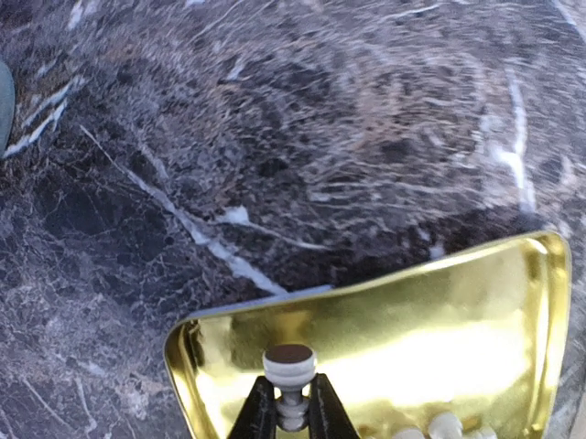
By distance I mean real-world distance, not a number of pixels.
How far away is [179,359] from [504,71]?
0.19 m

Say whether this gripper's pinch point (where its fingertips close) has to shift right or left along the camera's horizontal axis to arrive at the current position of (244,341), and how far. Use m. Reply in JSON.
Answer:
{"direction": "left", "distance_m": 0.018}

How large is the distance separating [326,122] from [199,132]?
4.7 cm

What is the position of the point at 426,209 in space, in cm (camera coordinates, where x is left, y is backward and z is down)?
(-5.4, -11.3, -0.4)

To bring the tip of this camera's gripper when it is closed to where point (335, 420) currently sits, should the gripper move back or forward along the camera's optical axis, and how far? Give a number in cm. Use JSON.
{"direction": "back", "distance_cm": 2.7}

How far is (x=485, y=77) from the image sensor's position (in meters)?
0.11

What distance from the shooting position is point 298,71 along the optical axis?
109 mm

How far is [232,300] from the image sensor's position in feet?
0.37

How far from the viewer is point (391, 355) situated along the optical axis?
0.11 metres

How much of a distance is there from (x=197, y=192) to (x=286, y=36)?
0.07 m

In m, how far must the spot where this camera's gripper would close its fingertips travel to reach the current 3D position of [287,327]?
0.03

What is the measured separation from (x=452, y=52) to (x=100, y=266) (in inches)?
6.84

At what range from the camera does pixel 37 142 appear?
0.11 m

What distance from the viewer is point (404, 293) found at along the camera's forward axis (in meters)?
0.11

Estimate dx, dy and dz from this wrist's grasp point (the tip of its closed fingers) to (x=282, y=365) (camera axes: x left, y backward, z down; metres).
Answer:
(0.003, 0.008, -0.012)

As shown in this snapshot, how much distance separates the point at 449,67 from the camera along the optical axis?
109 mm

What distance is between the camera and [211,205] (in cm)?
11.2

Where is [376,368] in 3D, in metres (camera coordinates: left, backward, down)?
(-0.037, -0.114, 0.060)

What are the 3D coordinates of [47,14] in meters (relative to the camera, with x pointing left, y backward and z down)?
(0.123, -0.105, -0.107)

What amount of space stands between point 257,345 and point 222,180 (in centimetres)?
6.3

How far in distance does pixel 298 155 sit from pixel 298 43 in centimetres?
4.5

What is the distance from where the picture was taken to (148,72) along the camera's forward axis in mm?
108
